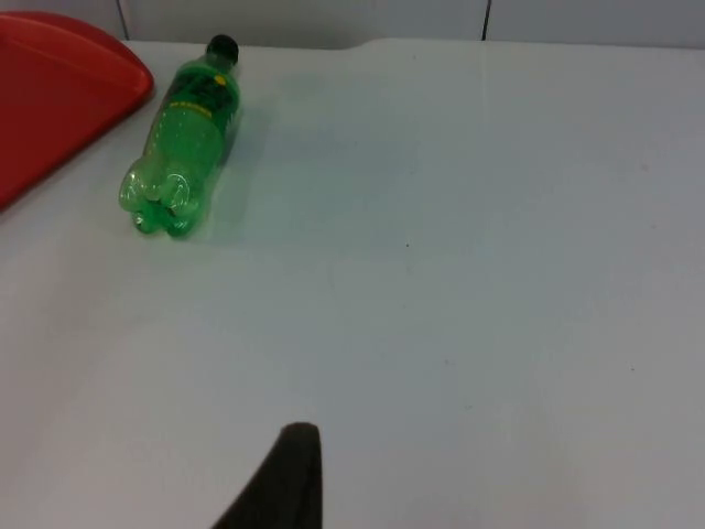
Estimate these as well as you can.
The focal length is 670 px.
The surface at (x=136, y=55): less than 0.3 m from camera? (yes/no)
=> no
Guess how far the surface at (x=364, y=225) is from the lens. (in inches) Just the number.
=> 21.4
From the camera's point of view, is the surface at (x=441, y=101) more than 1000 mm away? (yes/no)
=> no
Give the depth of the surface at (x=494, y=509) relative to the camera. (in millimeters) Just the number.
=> 389
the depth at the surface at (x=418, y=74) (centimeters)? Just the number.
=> 68.3
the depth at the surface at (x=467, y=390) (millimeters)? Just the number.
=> 440
